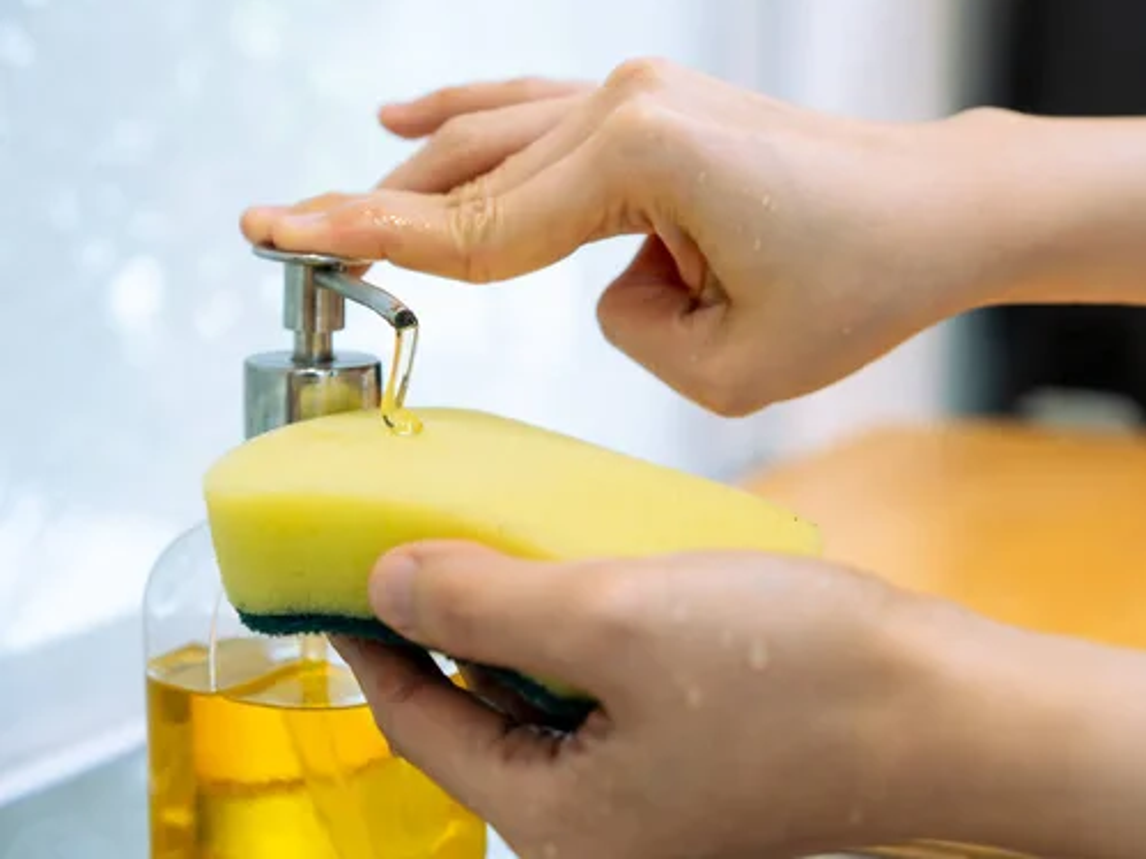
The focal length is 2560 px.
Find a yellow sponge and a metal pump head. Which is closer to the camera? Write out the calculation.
Yellow sponge: at (444, 492), depth ≈ 50.0 cm
Metal pump head: at (315, 345), depth ≈ 55.5 cm
Compare the depths: 50.0 < 55.5
Answer: yellow sponge
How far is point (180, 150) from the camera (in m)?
0.69
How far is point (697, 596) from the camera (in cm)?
46.8
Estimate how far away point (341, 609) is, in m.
0.50
